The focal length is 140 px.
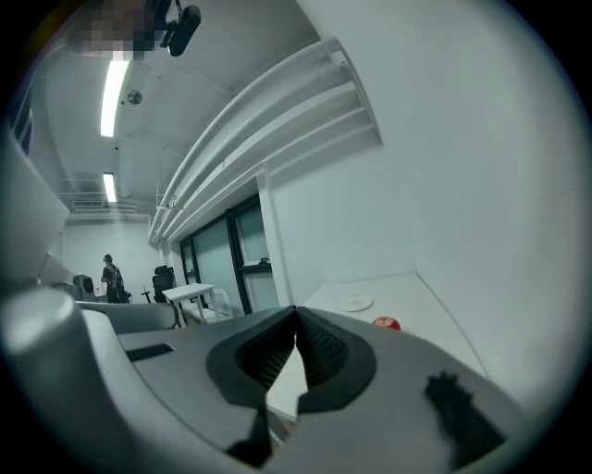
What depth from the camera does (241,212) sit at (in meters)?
1.868

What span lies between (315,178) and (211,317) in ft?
9.489

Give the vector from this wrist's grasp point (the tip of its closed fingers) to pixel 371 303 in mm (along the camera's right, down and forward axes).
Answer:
(313, 225, 404)

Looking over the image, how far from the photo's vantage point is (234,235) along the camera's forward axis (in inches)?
74.21

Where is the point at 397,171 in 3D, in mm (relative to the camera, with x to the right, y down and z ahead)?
(558, -366, 644)

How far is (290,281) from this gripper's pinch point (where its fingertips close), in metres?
1.063

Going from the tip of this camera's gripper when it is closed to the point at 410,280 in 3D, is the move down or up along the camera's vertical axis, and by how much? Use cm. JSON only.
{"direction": "down", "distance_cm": 17.3}

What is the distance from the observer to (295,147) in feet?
3.439

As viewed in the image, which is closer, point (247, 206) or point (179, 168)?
point (179, 168)

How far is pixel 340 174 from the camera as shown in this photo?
0.877 meters

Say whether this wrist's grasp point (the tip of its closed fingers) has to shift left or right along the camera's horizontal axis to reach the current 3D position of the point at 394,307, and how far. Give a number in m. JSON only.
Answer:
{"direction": "right", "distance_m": 0.368}

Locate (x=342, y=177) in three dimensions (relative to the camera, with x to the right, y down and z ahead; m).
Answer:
(0.300, -0.400, 0.871)

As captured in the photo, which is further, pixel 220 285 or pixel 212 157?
pixel 220 285

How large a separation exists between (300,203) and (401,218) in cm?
70.1

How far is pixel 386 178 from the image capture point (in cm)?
73.4

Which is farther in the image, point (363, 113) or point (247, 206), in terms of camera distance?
point (247, 206)

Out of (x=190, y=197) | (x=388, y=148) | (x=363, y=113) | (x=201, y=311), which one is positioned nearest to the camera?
(x=388, y=148)

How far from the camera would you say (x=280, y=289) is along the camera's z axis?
1.121 m

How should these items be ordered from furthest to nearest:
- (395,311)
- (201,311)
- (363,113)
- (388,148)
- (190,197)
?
(201,311)
(190,197)
(363,113)
(388,148)
(395,311)

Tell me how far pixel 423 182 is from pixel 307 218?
0.744 meters

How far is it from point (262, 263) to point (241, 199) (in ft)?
2.799

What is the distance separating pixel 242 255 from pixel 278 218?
1.052 meters

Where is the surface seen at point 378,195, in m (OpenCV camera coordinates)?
(0.494, -0.251, 0.765)

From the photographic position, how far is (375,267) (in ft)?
2.590

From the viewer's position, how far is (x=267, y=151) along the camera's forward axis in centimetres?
119.4

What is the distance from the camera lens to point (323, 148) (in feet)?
3.044

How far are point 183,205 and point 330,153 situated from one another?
2171 mm
